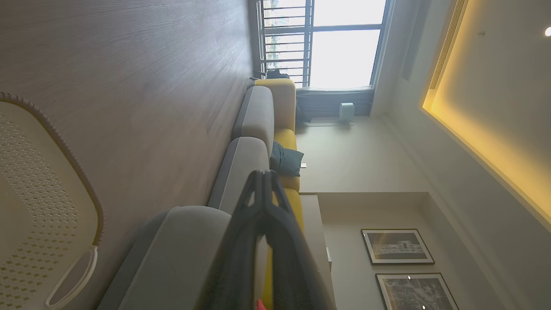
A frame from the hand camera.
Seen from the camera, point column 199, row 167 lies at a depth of 1.25 m.
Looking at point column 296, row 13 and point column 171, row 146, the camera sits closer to point column 171, row 146.
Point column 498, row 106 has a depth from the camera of 2.23 m.
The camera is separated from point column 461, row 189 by 2.46 m.
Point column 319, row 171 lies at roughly 2.72 m from the camera.
